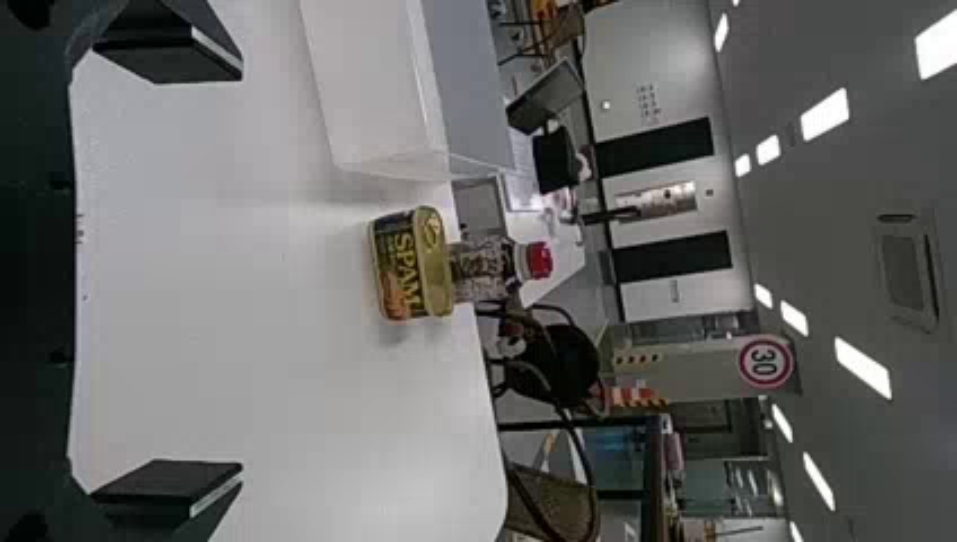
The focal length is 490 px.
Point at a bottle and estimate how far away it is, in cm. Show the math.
Position in the image: (497, 265)
Endpoints: (498, 235), (504, 300)
Size in the image = sqrt((504 - 498)^2 + (300 - 235)^2) = 65 px
Actual size ≈ 6.8 cm
Distance = focal length * actual size / size in the image = 490 * 6.8 / 65 = 51.3 cm
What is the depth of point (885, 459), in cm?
447.7
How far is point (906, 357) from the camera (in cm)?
381.3
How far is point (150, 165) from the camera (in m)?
0.26
